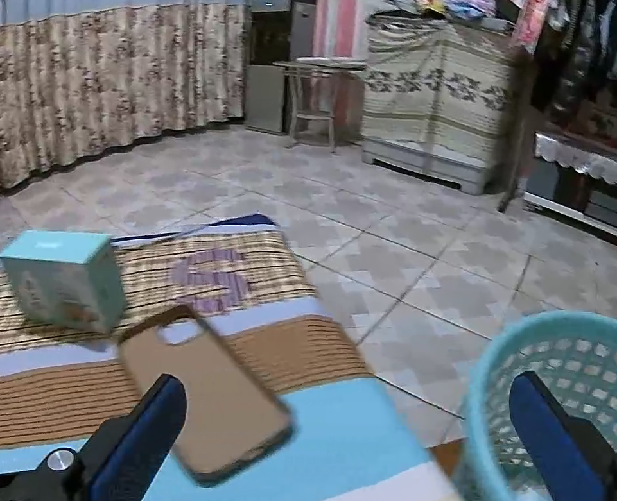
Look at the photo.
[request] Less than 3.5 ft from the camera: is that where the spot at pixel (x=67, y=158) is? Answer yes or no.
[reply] no
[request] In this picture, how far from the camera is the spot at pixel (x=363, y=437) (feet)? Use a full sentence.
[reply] The distance from the camera to the spot at pixel (x=363, y=437) is 0.7 ft.
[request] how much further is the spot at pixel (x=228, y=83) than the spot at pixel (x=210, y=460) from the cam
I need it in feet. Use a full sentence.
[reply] Behind the spot at pixel (x=210, y=460), at a greater camera distance, sits the spot at pixel (x=228, y=83), by 8.5 ft.
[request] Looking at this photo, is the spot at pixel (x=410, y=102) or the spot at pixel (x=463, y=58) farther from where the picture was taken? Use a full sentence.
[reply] From the camera's viewpoint, the farther of the spot at pixel (x=410, y=102) and the spot at pixel (x=463, y=58) is the spot at pixel (x=410, y=102).
